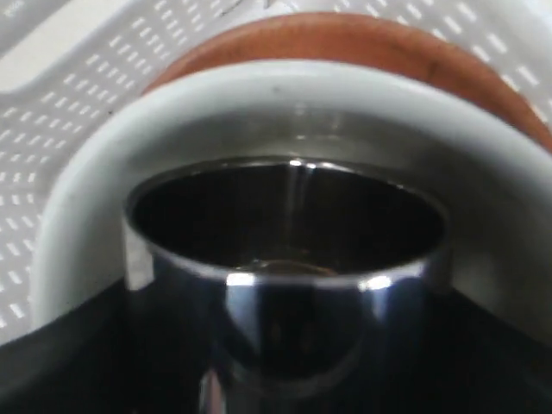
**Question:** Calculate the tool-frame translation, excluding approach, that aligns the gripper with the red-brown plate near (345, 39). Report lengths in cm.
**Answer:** 2 centimetres to the right; 7 centimetres up.

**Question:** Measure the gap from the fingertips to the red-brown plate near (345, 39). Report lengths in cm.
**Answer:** 8 centimetres.

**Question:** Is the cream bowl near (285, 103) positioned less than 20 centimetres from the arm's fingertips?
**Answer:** Yes.

